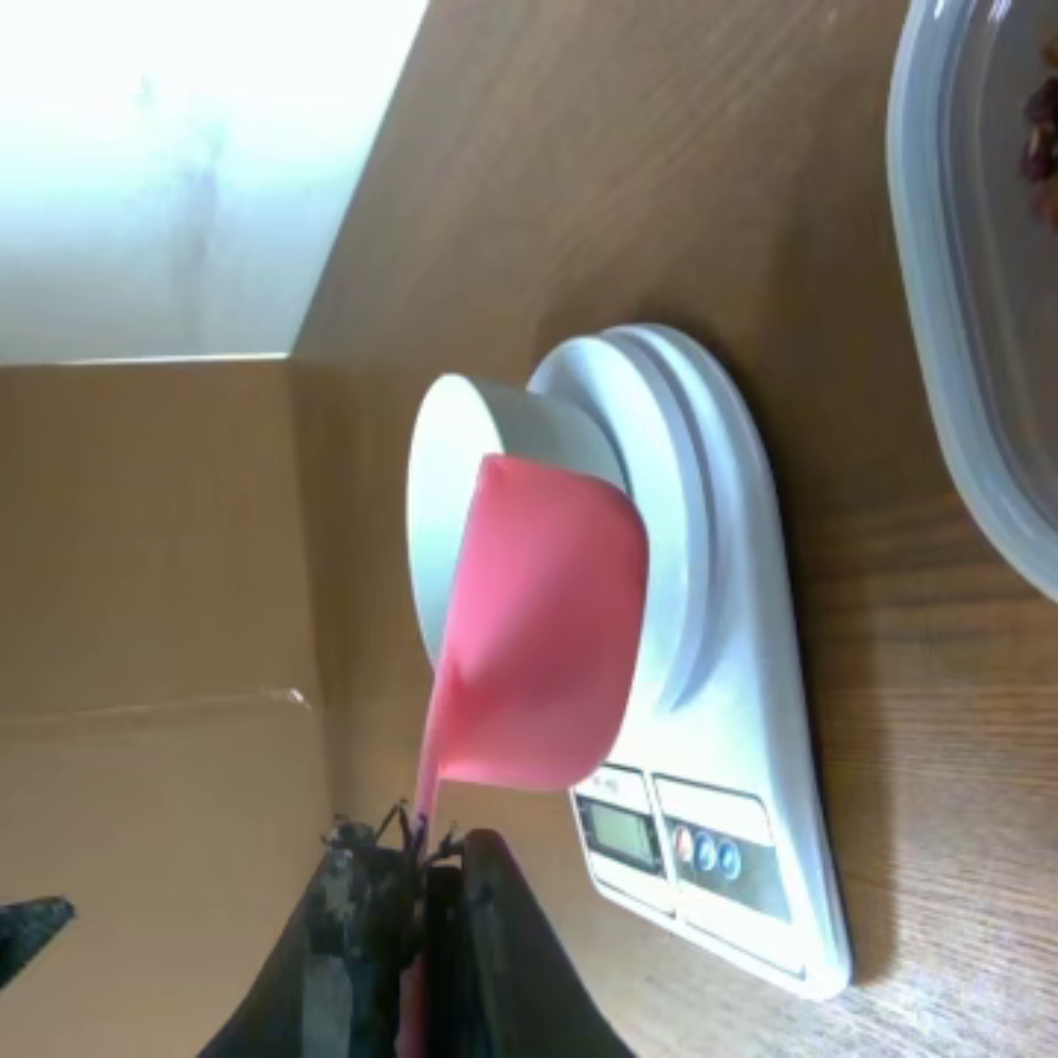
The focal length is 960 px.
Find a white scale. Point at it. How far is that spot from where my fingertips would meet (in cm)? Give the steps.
Where the fingertips would meet: pixel (436, 878), depth ≈ 9.5 cm
White scale: pixel (697, 818), depth ≈ 31.8 cm
Forward = object depth - fingertip depth = 31.8 - 9.5 = 22.3 cm
Right of the fingertips ≈ 8.7 cm
Down from the fingertips ≈ 6.2 cm
Total distance = √(forward² + right² + down²) = √(22.3² + 8.7² + 6.2²) = 24.7 cm
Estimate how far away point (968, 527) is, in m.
0.232
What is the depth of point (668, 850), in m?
0.343
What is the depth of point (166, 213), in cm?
82.1
